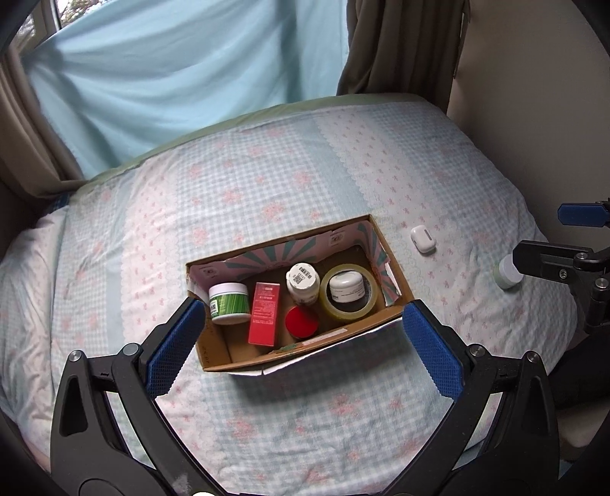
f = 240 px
Question: Find the difference in distance from the camera, pixel [371, 79] versus pixel [310, 195].
Answer: 0.196 m

Question: Pixel [190, 229] or pixel [244, 48]: which one is nearer the camera?
Answer: pixel [190, 229]

Question: Tell me whether pixel [137, 319] is closer to the camera than pixel [481, 105].
Answer: yes

Question: What's the z-distance of pixel [397, 383] from the camera?
Answer: 0.317 m

